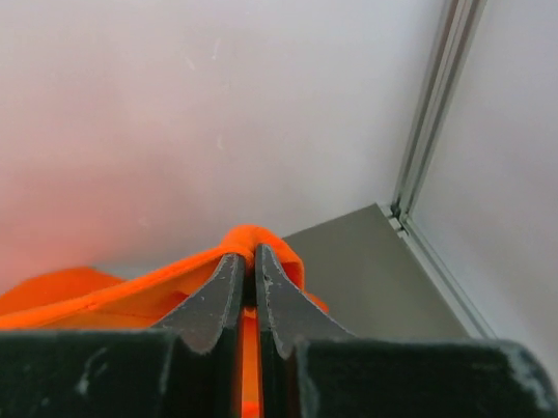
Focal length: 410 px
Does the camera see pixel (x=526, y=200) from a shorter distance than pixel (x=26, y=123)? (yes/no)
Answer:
no
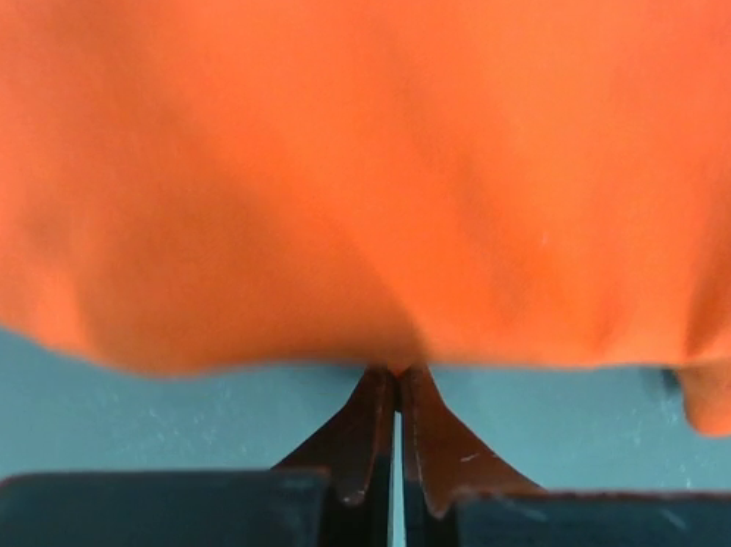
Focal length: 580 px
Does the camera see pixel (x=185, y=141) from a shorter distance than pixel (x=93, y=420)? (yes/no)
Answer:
yes
